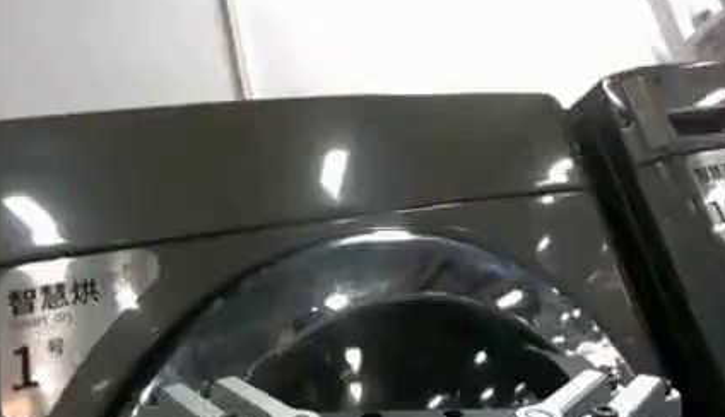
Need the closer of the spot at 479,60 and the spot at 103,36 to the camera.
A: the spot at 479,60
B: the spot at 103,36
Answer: B
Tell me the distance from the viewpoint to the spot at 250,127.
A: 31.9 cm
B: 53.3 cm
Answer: B
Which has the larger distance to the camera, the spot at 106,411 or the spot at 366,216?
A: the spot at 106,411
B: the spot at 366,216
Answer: B
